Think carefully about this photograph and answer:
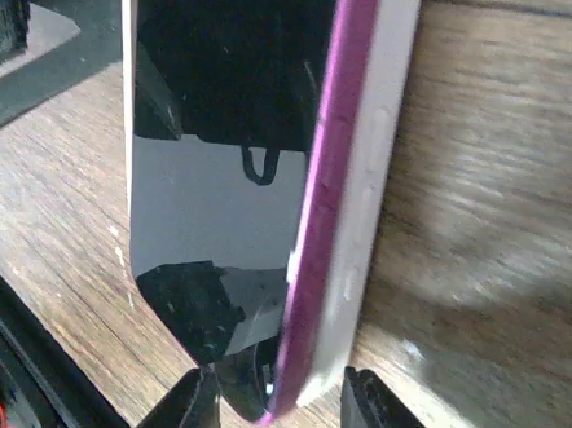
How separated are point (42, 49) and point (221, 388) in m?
0.15

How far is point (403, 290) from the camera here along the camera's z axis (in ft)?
0.33

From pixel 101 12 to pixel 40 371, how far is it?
24.4 cm

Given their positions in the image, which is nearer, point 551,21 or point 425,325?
point 551,21

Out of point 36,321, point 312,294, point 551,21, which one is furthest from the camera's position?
point 36,321

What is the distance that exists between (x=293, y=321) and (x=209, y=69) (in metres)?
0.05

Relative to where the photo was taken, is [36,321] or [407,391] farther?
[36,321]

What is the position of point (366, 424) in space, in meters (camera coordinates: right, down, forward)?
(0.012, 0.032, 0.075)

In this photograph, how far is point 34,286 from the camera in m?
0.27

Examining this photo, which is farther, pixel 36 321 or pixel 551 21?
pixel 36 321

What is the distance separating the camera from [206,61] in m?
0.10

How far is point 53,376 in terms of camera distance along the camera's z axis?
0.29 meters

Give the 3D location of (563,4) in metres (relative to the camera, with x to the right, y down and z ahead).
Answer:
(0.039, -0.029, 0.071)

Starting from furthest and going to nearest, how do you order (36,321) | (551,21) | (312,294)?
(36,321)
(312,294)
(551,21)

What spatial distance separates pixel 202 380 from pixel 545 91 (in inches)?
2.82

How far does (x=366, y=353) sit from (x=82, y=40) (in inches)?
4.28

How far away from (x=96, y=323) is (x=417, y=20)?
0.19 meters

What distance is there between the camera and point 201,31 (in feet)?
0.32

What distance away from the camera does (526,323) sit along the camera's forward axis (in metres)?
0.08

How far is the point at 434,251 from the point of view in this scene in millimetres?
93

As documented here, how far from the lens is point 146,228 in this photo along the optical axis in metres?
0.13

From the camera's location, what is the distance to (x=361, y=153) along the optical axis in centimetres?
8.7

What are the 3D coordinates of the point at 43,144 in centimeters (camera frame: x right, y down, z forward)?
(-10.5, -3.0, 21.4)
